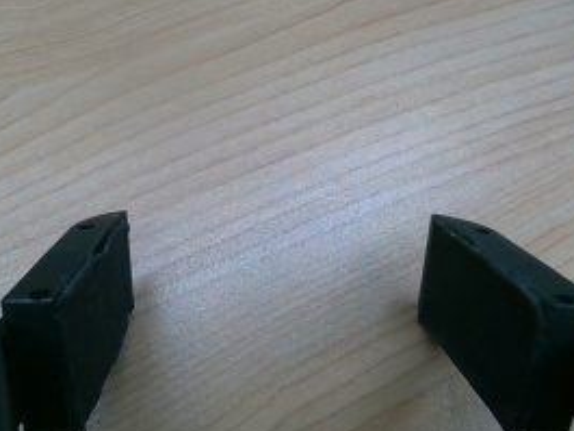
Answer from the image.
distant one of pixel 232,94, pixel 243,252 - Pixel 232,94
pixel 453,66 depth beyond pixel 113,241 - 7.0 cm
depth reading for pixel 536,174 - 13.3 cm
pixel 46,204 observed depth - 11.2 cm
